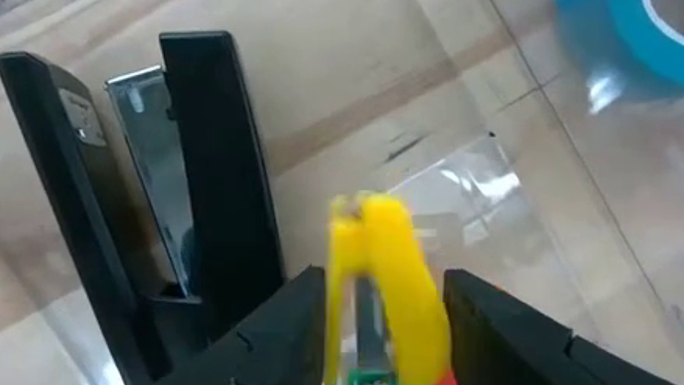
In the gripper's camera frame: up or down to point at the yellow stapler remover at (387, 290)? Use a full sentence. Answer: Seen from the hand camera, aiming at the yellow stapler remover at (387, 290) calls for a shift up.
